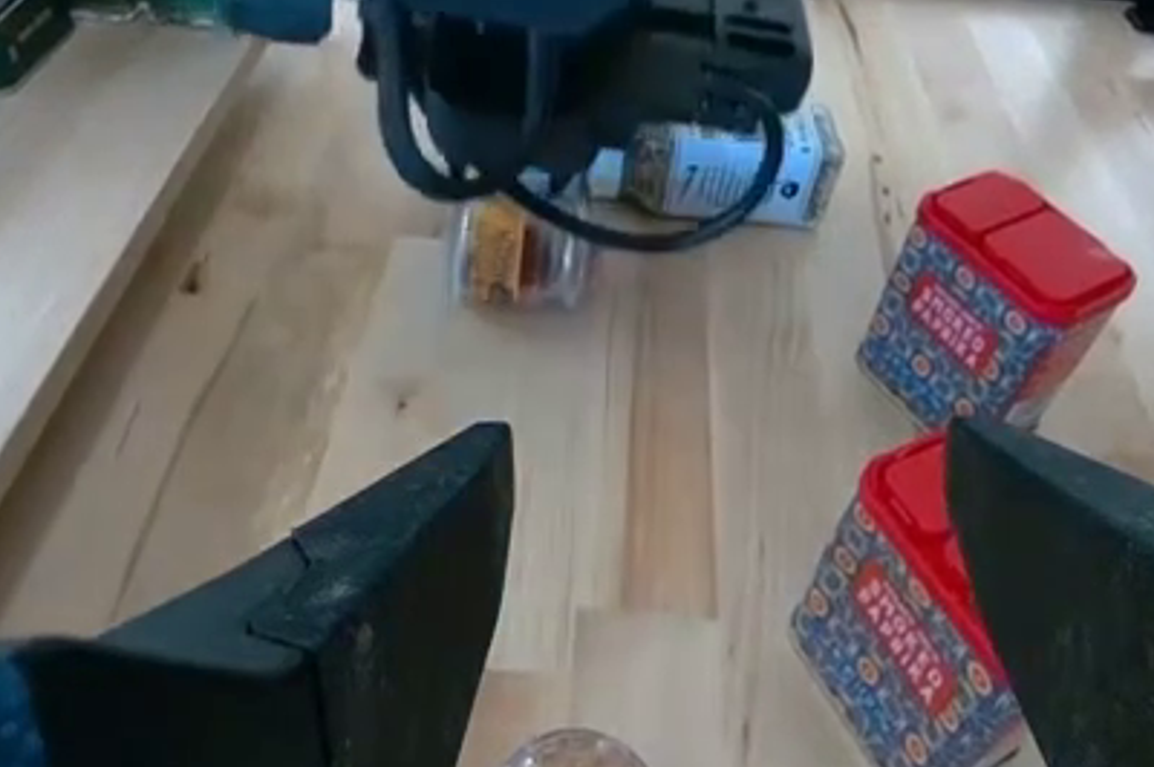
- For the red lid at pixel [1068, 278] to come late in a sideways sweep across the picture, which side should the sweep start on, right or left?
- Left.
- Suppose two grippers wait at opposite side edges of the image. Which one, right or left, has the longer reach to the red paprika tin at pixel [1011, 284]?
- Left.
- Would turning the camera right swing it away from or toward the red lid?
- Toward.
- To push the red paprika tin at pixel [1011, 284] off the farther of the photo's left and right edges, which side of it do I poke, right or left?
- Right.
